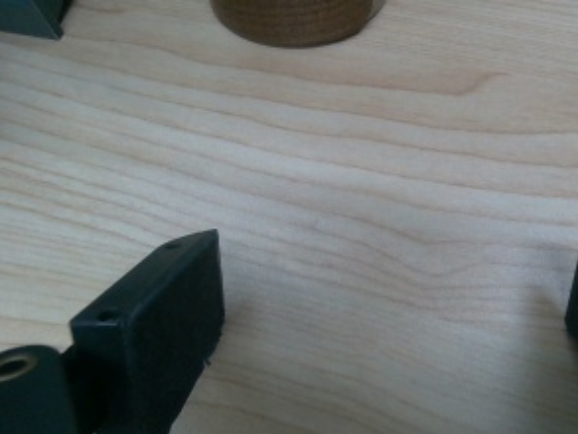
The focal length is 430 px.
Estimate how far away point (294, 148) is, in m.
0.125
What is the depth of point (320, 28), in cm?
13.8
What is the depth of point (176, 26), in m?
0.151
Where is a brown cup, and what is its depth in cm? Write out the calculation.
Pixel: (290, 24)
Opposite edges: (225, 23), (363, 23)
Size in pixels = 363 - 225 = 138 px
Actual size ≈ 4.7 cm
Distance from the camera = focal length * actual size / size in pixels = 430 * 4.7 / 138 = 14.6 cm
